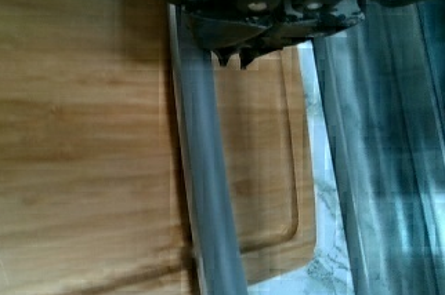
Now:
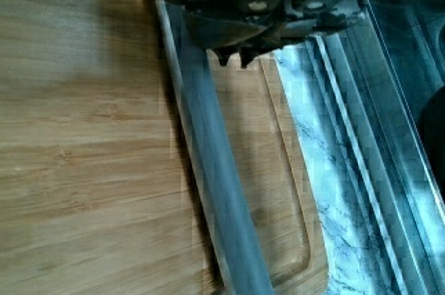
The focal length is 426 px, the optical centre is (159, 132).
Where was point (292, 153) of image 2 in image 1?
[296, 131]
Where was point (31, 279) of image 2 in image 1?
[13, 209]
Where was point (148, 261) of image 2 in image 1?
[123, 210]
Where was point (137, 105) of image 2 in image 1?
[133, 72]
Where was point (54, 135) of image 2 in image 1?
[49, 93]
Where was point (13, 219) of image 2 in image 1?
[2, 159]
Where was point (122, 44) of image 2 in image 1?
[127, 15]
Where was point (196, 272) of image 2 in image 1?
[169, 226]
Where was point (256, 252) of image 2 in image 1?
[224, 216]
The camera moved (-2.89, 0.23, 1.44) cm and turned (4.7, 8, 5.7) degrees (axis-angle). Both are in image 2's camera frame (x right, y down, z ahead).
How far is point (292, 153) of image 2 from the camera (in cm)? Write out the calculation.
In image 1: (296, 131)
Lens distortion: small
With the camera's turn undone = (296, 131) rotated by (-4.7, -8, -5.7) degrees = (234, 155)
Shift in x = 234 − 292 = -58 px
Pixels from centre = 234 − 159 = 75 px
Depth = (focal length × move right − pixels from centre × move ahead) / shift = (426 × (-2.89) − 75 × 1.44) / (-58) = (-1231.14 − 108) / (-58) = -1339.14 / (-58) = 23.1 cm
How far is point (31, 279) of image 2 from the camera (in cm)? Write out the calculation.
In image 1: (13, 209)
Lens distortion: small
With the camera's turn undone = (13, 209) rotated by (-4.7, -8, -5.7) degrees = (-50, 270)
Shift in x = -50 − 31 = -81 px
Pixels from centre = -50 − 159 = -209 px
Depth = (focal length × move right − pixels from centre × move ahead) / shift = (426 × (-2.89) − (-209) × 1.44) / (-81) = (-1231.14 − (-300.96)) / (-81) = -930.18 / (-81) = 11.5 cm
